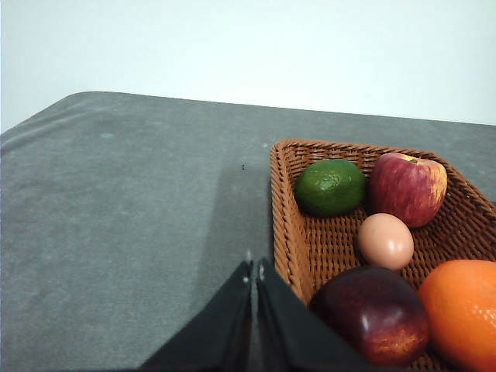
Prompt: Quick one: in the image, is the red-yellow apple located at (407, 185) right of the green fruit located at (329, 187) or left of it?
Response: Right.

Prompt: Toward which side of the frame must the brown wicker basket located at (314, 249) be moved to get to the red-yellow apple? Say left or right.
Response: Right.

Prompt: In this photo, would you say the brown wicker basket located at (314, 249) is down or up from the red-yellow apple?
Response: Down.

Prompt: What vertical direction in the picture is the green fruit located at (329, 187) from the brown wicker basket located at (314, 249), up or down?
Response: Up.

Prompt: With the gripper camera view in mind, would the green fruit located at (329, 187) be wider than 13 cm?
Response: Nope.

